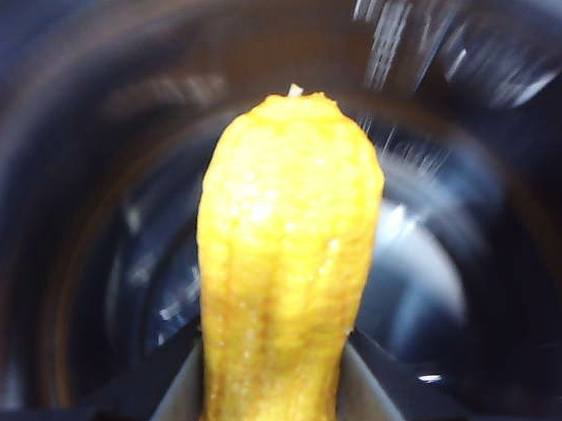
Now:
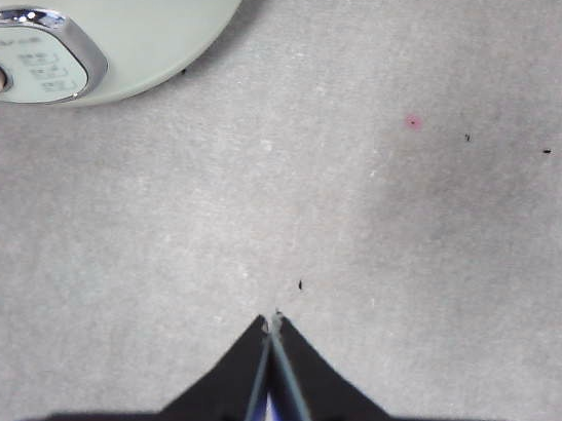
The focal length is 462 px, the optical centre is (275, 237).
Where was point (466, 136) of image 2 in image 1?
out of view
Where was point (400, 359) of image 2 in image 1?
out of view
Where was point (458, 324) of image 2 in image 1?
out of view
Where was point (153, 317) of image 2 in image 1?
out of view
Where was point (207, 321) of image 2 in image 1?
out of view
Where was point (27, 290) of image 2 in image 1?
out of view
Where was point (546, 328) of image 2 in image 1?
out of view
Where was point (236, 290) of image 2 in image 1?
out of view
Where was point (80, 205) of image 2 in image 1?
out of view
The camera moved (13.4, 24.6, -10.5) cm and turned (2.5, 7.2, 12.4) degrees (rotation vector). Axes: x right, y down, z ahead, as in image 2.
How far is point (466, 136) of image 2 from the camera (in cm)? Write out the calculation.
Match in image 1: out of view, so can't triangulate
Depth ≈ 31.0 cm
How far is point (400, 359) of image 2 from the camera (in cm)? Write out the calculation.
Match in image 1: out of view, so can't triangulate
Depth ≈ 29.0 cm
